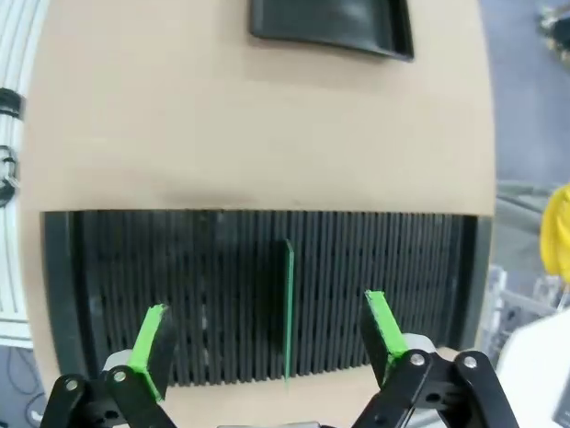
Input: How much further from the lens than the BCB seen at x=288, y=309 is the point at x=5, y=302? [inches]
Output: 22.9
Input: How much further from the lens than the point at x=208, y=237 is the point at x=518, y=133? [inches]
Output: 51.2
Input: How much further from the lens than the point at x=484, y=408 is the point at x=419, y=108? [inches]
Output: 11.9
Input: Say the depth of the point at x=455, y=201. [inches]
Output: 15.5
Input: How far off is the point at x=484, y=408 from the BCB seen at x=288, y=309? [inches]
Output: 9.3
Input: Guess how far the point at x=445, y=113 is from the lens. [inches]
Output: 15.1
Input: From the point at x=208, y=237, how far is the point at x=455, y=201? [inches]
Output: 12.2
